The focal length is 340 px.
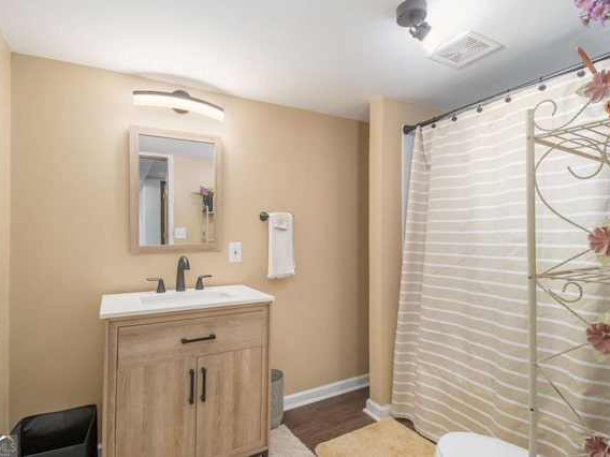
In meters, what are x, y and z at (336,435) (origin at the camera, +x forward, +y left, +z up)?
(2.16, -0.20, -1.30)

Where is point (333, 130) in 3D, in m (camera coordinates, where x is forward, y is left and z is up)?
(2.71, -0.22, 0.78)

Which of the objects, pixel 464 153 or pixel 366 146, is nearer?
pixel 464 153

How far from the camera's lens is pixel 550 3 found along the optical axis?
1.41 metres

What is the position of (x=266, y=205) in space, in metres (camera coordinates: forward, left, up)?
(2.42, 0.27, 0.16)

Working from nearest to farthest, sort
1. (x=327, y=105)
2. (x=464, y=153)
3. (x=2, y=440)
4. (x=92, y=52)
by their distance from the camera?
(x=2, y=440) → (x=92, y=52) → (x=464, y=153) → (x=327, y=105)

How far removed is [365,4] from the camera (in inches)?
55.4

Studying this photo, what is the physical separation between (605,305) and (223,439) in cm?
185

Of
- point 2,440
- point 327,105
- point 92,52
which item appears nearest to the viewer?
point 2,440

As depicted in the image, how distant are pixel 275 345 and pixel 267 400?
0.59 meters

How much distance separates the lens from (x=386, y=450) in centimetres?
199

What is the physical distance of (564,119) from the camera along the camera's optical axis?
1.59 m

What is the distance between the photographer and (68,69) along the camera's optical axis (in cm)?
182

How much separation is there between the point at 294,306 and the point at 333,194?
2.99ft

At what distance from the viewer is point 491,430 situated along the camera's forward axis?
1.81 m

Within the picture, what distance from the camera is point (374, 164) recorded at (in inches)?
94.9

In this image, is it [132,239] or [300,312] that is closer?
[132,239]

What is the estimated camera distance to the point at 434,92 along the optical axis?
2302mm

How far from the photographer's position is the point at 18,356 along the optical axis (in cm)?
171

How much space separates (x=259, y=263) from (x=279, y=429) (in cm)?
108

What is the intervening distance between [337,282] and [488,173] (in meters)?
1.32

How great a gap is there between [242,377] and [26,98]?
1847mm

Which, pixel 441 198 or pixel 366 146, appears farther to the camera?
pixel 366 146
